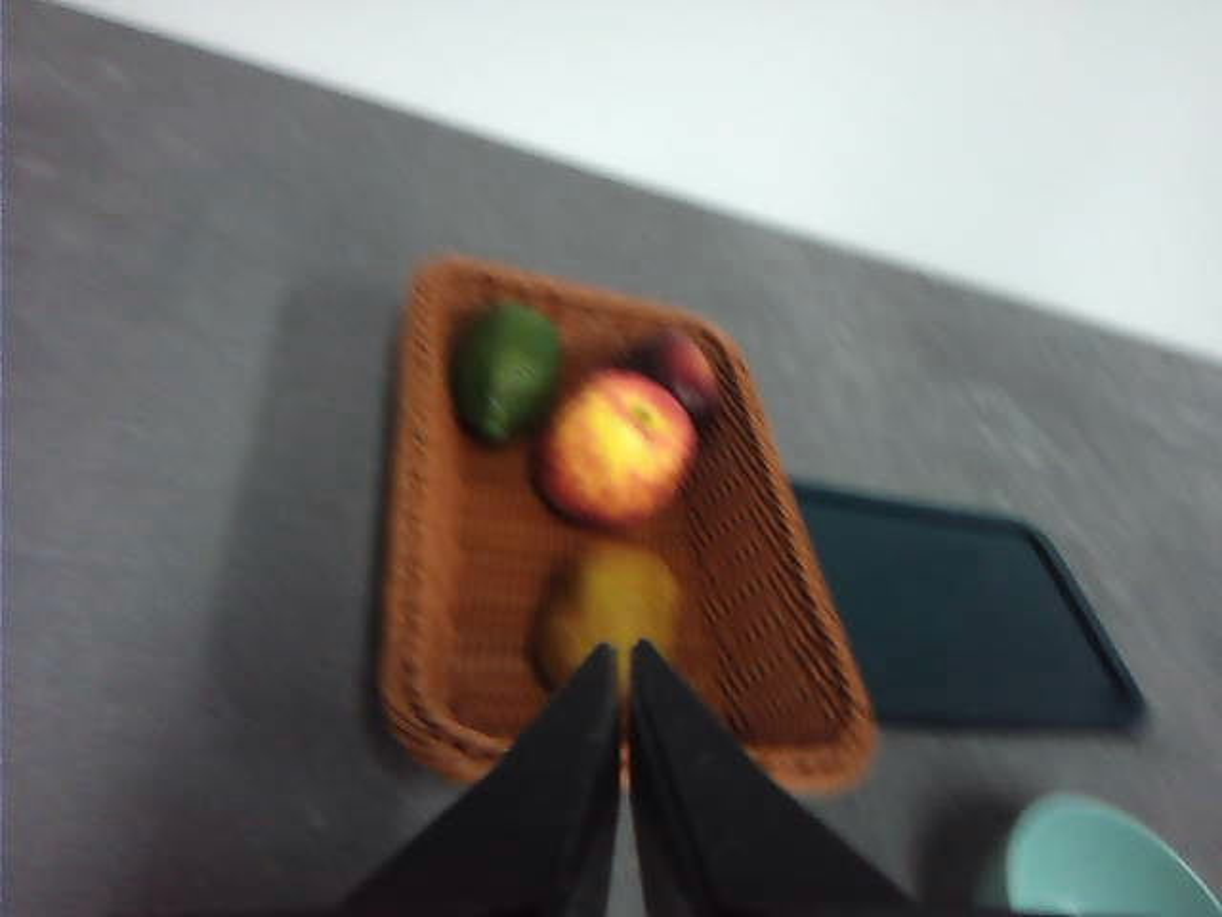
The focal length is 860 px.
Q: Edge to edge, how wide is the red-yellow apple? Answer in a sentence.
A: Side to side, the width of the red-yellow apple is about 72 millimeters.
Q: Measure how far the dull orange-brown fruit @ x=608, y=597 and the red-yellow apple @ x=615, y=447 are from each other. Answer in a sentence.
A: The straight-line distance between the dull orange-brown fruit and the red-yellow apple is 75 millimeters.
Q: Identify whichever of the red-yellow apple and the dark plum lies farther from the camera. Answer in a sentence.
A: Comparing the red-yellow apple with the dark plum, the object at greater depth is the dark plum.
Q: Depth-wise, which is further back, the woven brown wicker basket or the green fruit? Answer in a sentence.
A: Comparing the woven brown wicker basket with the green fruit, the object at greater depth is the green fruit.
